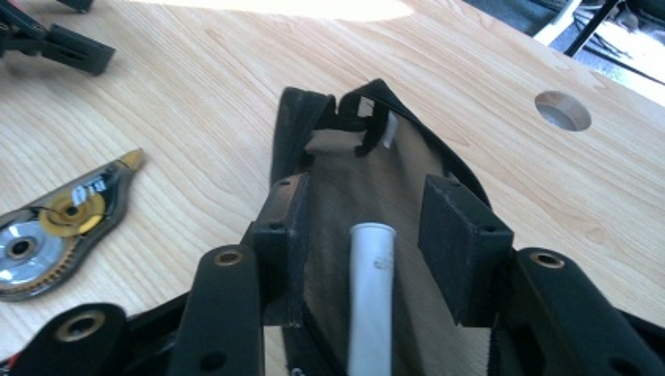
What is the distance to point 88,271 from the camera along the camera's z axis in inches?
7.22

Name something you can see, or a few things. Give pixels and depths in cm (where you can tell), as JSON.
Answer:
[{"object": "case", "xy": [314, 127]}, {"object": "white pen", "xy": [372, 300], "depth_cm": 17.4}, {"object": "correction-tape dispenser", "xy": [55, 224], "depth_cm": 18.2}]

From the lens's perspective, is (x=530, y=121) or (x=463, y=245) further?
(x=530, y=121)

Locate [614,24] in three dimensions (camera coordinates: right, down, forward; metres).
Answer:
(1.326, -0.768, 1.593)

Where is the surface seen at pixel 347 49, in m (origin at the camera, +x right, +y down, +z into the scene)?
(0.014, -0.127, 0.314)

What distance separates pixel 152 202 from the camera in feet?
0.686

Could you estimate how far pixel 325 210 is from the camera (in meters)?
0.220

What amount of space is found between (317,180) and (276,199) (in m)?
0.140

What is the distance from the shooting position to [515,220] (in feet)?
0.762

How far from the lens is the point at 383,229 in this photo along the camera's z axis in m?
0.196

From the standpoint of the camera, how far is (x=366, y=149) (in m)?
0.246

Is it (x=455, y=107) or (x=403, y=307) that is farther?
(x=455, y=107)

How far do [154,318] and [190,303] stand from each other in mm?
12

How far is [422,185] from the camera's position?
236 millimetres

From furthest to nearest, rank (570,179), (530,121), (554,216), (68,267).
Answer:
(530,121) → (570,179) → (554,216) → (68,267)

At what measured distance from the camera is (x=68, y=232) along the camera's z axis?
0.181 metres

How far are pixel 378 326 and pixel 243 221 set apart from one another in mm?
100
